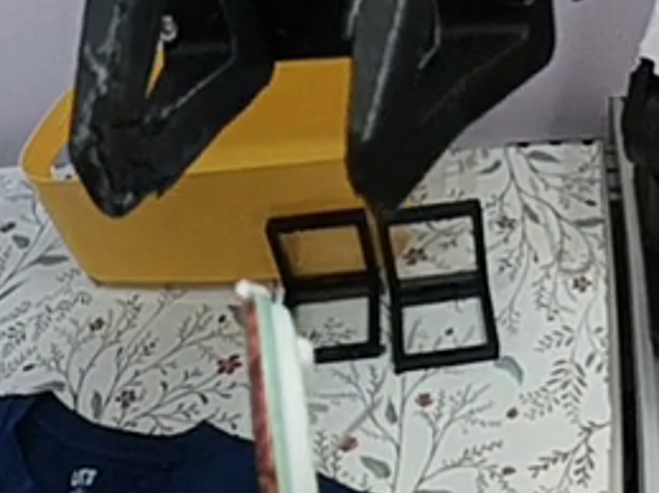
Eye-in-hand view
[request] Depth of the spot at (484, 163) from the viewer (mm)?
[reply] roughly 730 millimetres
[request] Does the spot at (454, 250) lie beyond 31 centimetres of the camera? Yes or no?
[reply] yes
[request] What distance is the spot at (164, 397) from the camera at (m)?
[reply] roughly 0.583 metres
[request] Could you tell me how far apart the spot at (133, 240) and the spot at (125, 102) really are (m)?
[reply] roughly 0.539 metres
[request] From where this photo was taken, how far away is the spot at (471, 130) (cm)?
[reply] roughly 77.6 centimetres
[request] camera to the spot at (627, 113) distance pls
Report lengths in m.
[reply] roughly 0.517 metres
